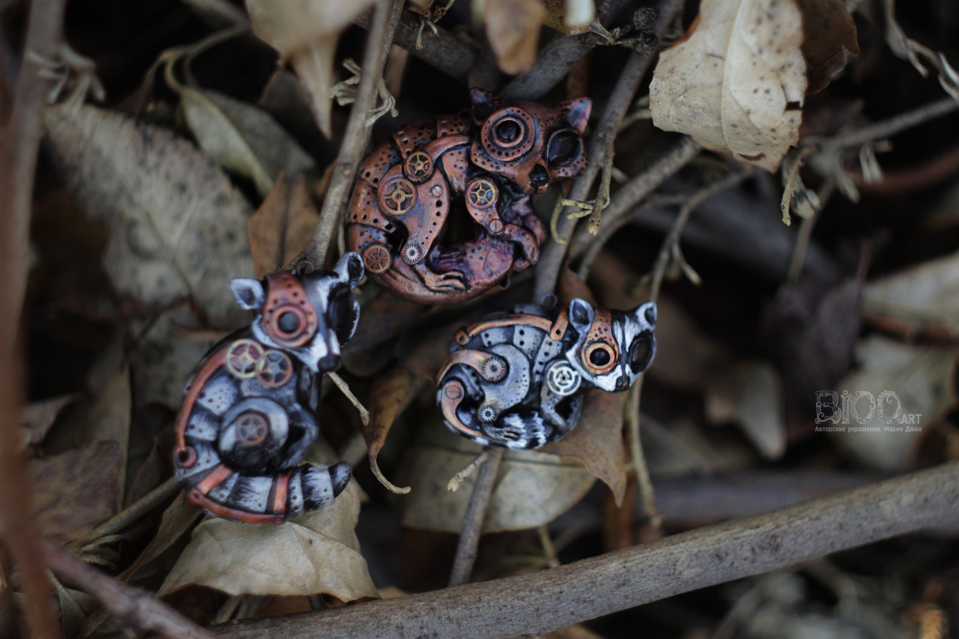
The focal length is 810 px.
physical length of the copper steampunk animal figurine seen at 268,399 - 1.9 inches
line length the pale dried leaf seen at 156,209 to the dry brown leaf seen at 281,552 - 3.0 inches
required jaw opening for the dry brown leaf seen at 281,552 - 1.0 inches
the bare twig seen at 475,519 distance from the curled dead leaf seen at 512,490 - 0.6 inches
